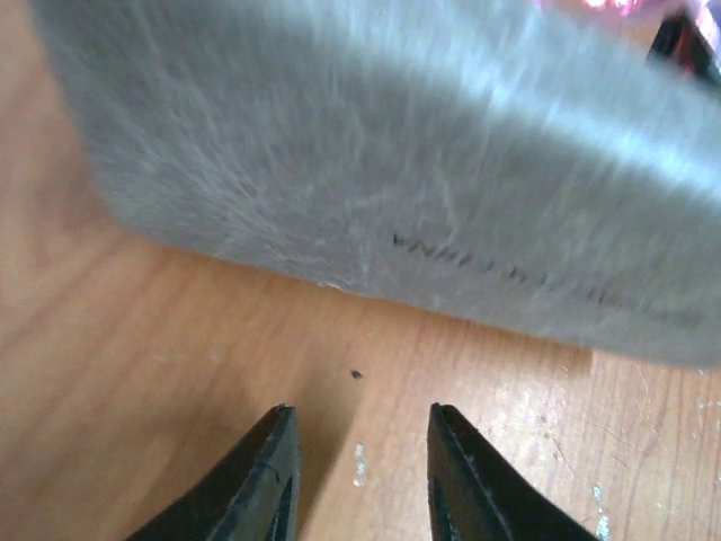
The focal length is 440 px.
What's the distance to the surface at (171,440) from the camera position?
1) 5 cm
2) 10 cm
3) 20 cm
2
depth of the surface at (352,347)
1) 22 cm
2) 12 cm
2
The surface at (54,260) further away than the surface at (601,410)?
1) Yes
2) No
2
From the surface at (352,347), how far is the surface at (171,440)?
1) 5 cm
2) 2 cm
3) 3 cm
1
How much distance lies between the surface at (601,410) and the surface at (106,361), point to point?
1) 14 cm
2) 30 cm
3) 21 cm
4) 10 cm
1
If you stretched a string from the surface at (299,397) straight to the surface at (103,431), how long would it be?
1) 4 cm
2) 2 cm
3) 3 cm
1
